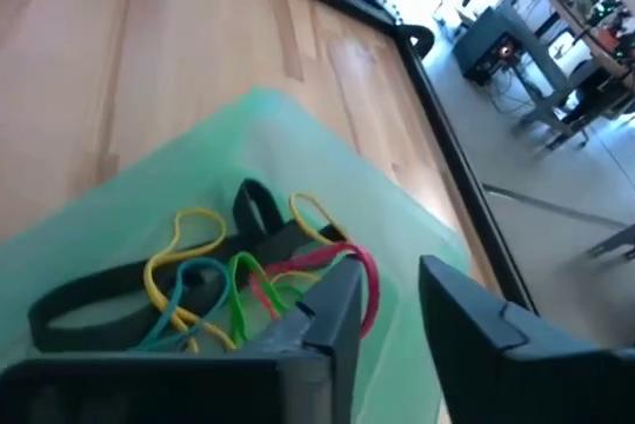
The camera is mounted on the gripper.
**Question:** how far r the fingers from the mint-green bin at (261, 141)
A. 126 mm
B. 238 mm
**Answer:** B

